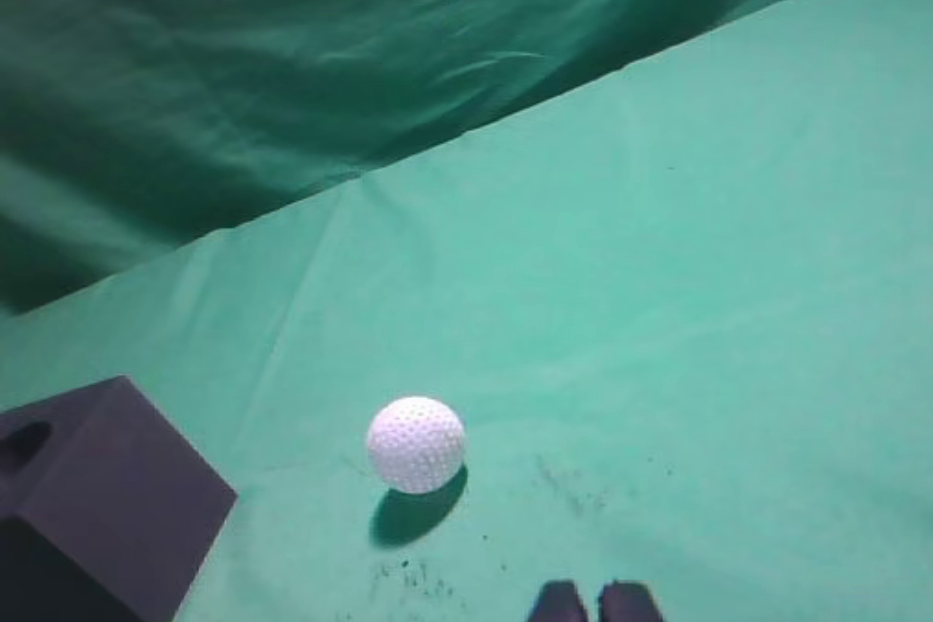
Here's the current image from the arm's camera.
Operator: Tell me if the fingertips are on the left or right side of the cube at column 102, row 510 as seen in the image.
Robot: right
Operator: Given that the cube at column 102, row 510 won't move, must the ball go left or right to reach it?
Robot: left
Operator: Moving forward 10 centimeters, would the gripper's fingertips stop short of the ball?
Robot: yes
